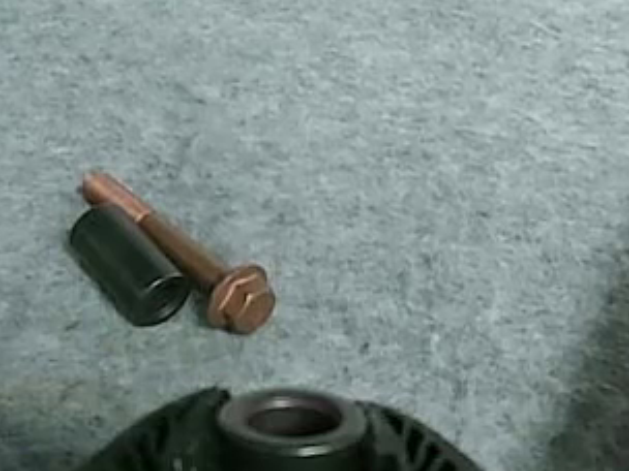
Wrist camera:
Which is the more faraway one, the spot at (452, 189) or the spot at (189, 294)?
the spot at (452, 189)
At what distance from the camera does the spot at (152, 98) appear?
roughly 31.8 cm
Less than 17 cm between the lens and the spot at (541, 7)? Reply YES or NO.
NO
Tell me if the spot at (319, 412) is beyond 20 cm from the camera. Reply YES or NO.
NO
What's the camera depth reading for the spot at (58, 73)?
roughly 32.2 cm
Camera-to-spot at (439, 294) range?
roughly 26.8 cm
